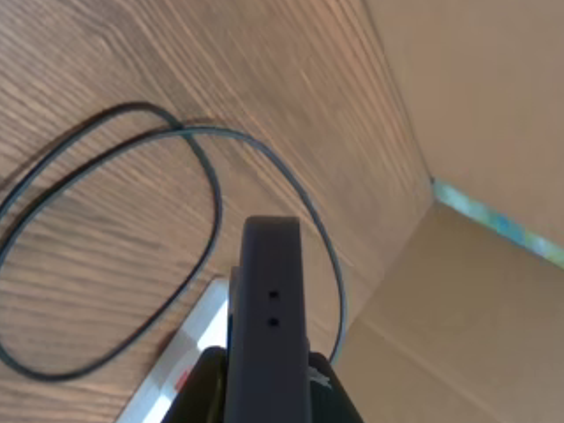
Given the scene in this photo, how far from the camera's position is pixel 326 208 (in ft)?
1.974

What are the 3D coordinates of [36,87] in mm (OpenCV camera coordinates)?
(-123, -62, 280)

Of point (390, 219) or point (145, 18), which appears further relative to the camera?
point (390, 219)

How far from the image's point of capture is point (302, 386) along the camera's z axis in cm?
7.5

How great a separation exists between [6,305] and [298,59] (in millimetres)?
265

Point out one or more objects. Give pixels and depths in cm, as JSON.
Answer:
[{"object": "phone", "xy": [272, 305], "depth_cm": 8.5}]

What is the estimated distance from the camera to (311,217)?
0.584 meters

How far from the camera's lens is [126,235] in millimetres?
385

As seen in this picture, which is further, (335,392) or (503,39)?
(503,39)

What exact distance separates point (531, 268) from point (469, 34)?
0.460 meters

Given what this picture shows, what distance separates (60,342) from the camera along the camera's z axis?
1.279ft

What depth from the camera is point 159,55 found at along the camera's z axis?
1.082 feet

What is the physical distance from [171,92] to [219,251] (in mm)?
169

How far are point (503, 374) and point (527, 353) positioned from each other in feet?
0.137

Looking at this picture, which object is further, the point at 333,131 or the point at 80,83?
the point at 333,131

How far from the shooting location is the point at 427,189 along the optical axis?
818 mm

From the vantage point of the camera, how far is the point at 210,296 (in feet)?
1.597

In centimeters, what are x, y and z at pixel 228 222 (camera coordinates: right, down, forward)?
(-4.4, 0.9, 47.2)
